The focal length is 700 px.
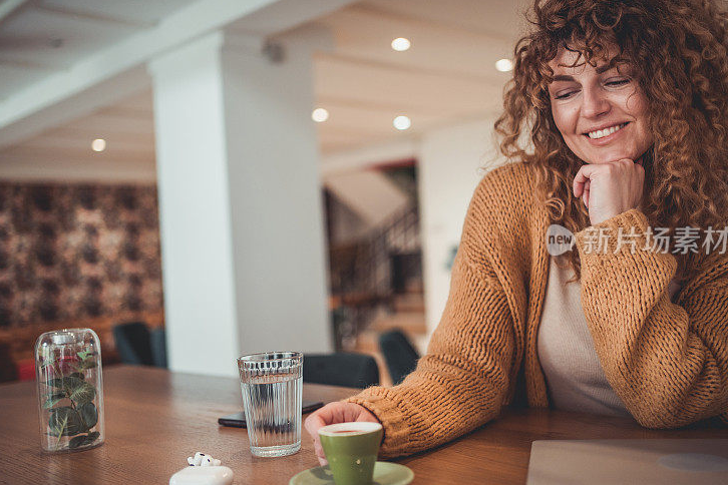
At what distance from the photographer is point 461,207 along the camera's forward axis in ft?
25.7

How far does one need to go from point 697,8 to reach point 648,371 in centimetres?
61

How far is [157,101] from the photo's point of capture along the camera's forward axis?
13.2 ft

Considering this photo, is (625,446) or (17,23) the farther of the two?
(17,23)

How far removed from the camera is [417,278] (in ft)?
37.1

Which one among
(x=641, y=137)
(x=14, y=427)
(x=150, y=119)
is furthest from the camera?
(x=150, y=119)

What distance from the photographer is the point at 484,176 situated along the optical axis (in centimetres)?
131

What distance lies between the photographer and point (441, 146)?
7.87 metres

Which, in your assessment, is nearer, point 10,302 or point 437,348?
point 437,348

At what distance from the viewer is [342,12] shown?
3.90 m

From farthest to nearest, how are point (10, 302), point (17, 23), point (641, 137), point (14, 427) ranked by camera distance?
point (10, 302) → point (17, 23) → point (14, 427) → point (641, 137)

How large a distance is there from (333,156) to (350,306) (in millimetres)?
2109

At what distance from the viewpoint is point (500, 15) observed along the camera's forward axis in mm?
4039

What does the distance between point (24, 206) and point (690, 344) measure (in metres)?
8.39

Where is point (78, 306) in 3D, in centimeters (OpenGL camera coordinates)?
(-344, -77, -848)

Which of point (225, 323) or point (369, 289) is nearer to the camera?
point (225, 323)

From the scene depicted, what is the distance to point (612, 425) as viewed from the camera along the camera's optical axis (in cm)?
106

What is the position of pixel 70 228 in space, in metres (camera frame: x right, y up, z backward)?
(-3.54, 0.16, -8.48)

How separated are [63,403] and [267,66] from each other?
2.99m

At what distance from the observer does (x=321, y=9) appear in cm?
333

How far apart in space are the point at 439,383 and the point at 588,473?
33cm

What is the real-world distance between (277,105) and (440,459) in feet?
10.5

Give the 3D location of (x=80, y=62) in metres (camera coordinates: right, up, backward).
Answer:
(-1.81, 1.15, -4.50)
